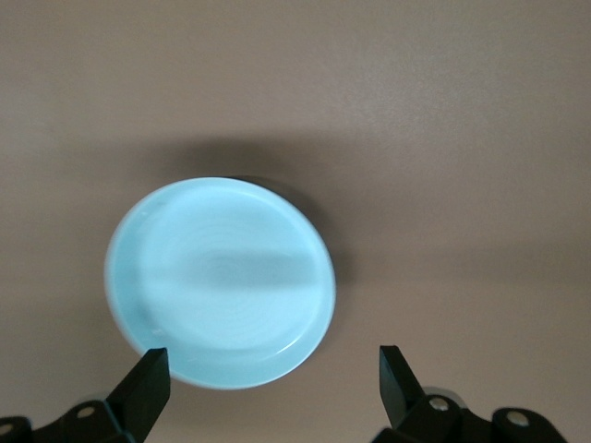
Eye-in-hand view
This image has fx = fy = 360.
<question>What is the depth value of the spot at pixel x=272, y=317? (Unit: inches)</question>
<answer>Roughly 11.6 inches.</answer>
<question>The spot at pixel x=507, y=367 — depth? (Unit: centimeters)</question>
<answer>Roughly 30.4 centimeters.</answer>
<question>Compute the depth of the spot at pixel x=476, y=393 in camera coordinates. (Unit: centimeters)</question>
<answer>Roughly 31.2 centimeters.</answer>
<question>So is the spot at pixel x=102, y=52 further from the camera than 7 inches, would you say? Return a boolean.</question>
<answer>True</answer>
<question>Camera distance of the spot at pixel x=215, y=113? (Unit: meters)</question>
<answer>Roughly 0.266 meters.</answer>
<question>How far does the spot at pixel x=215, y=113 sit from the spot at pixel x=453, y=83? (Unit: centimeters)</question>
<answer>Roughly 17.3 centimeters.</answer>
